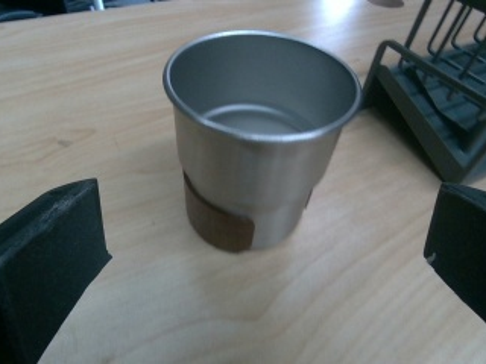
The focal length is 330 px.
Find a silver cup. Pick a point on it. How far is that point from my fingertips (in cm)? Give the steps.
Where the fingertips would meet: at (262, 204), depth ~ 11.4 cm
Silver cup: at (263, 94), depth ~ 18.0 cm
Forward = object depth - fingertip depth = 18.0 - 11.4 = 6.6 cm
Right of the fingertips ~ 0.6 cm
Down from the fingertips ~ -5.5 cm
Straight-line distance = sqrt(forward**2 + right**2 + down**2) = sqrt(6.6**2 + 0.6**2 + (-5.5)**2) = 8.6 cm
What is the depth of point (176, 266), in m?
0.168
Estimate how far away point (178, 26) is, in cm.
34.1
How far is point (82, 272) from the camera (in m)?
0.078
